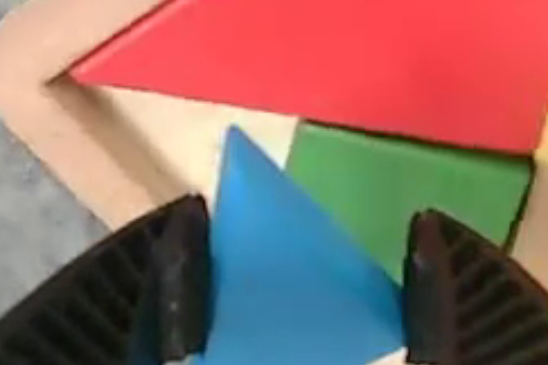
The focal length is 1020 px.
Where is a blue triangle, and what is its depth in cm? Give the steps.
Position in the image: (305, 307)
Edges: (213, 282), (398, 312)
Size in pixels = sqrt((398 - 213)^2 + (312 - 282)^2) = 187 px
Actual size: about 2.4 cm
Depth = focal length * actual size / size in pixels = 1020 * 2.4 / 187 = 13.1 cm
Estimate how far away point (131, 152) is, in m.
0.171
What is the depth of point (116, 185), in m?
0.171
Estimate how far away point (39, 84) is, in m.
0.162
